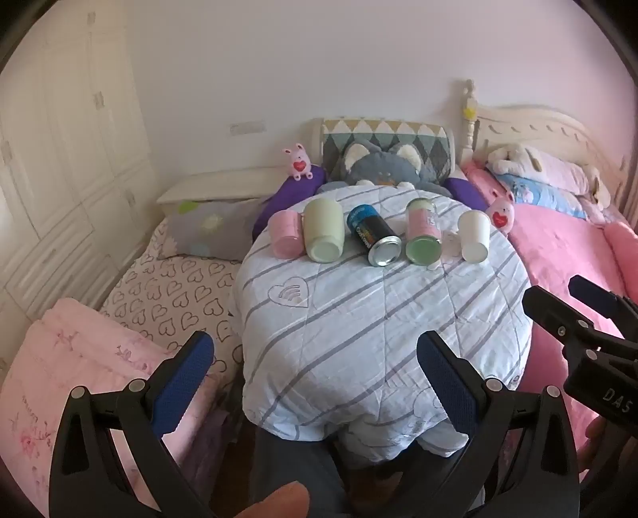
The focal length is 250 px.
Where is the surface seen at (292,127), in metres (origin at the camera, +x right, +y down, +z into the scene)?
(-0.131, -0.818, 1.325)

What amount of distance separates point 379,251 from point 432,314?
5.13 inches

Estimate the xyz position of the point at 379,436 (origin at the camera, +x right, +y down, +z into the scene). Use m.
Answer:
(0.092, 0.245, 0.273)

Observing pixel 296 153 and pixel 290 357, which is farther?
pixel 296 153

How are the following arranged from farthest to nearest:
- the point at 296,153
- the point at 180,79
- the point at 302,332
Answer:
the point at 180,79
the point at 296,153
the point at 302,332

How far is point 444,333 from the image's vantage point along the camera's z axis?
295mm

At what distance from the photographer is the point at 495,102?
2.826 feet

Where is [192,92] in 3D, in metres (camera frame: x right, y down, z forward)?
(-0.835, -1.176, 1.241)

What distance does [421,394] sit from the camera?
244 mm

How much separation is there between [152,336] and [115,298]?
448mm

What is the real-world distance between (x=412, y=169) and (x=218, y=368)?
113.1 centimetres

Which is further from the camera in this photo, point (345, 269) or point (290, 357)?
point (345, 269)

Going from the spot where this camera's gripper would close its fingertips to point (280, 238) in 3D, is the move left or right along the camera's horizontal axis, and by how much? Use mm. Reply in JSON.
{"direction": "left", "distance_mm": 55}

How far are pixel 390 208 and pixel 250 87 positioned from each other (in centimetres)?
127.8

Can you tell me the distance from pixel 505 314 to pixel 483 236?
0.144 m

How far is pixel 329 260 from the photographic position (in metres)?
0.421

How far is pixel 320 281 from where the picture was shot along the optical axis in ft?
1.291

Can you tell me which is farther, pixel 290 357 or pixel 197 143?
pixel 197 143

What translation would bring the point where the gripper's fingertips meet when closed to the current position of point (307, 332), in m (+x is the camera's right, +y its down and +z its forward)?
(-0.009, 0.060, 0.192)

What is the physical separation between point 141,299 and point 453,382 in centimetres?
128.6

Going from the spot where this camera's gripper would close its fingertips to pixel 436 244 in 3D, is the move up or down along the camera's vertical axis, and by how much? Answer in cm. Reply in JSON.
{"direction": "up", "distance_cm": 6.5}

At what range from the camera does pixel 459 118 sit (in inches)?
40.26

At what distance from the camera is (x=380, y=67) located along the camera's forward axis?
3.171ft

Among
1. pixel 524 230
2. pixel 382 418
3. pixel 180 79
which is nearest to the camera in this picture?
pixel 382 418

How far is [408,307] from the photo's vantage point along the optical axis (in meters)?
0.339

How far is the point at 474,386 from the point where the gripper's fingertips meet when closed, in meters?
0.087

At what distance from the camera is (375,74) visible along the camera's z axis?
100.0cm
